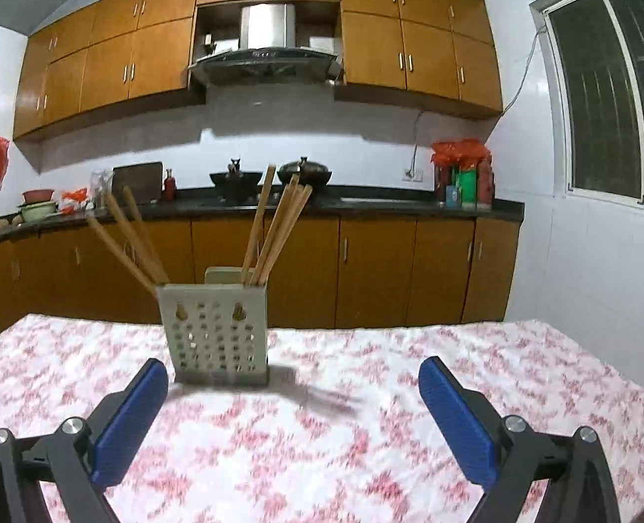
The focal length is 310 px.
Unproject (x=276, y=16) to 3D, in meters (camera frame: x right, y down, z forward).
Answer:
(-0.237, -1.540, 1.431)

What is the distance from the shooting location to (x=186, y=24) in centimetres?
131.7

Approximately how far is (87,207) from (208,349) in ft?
7.18

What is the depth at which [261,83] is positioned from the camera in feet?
5.87

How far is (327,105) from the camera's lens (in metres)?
1.91

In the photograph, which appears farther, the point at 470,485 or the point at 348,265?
the point at 348,265

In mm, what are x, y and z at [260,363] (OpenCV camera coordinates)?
(-75, 128, 362)

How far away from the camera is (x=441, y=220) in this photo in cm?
157.6

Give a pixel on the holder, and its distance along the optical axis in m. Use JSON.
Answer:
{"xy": [217, 336], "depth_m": 0.342}

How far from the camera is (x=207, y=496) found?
19.5 cm

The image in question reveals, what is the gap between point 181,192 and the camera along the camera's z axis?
192.1cm

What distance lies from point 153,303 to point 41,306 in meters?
0.87

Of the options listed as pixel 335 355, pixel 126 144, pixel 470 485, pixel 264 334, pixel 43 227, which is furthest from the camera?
pixel 126 144

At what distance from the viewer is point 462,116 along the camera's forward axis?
1.94 meters

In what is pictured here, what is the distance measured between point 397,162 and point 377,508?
6.941ft

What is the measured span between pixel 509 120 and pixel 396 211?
113.1 cm

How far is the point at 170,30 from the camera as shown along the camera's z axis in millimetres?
1311

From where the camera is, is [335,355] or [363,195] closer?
[335,355]
